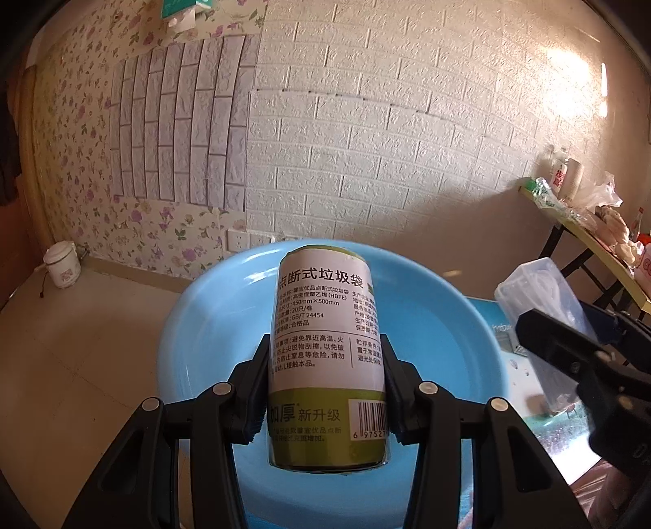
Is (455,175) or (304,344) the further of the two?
(455,175)

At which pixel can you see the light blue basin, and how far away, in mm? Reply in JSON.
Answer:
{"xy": [212, 326], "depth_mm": 184}

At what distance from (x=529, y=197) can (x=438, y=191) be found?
0.321 m

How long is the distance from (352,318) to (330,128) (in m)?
0.673

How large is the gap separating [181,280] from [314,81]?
95.2 centimetres

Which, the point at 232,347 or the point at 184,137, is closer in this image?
the point at 232,347

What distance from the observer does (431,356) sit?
22.1 cm

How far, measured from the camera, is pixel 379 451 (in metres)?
0.064

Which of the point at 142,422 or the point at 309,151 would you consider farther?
the point at 309,151

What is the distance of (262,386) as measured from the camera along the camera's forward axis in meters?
0.082

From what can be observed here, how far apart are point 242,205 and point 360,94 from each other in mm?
508

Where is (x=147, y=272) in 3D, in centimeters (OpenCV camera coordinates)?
(-86.3, -2.0, 99.6)

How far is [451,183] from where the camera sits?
0.661 meters

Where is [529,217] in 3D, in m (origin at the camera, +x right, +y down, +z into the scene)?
(0.749, -0.215, 0.667)

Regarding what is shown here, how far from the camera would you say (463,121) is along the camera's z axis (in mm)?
539

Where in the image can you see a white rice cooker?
[62, 263]

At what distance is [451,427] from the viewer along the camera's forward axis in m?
0.055

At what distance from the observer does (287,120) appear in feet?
1.985

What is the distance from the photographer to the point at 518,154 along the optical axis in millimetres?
553
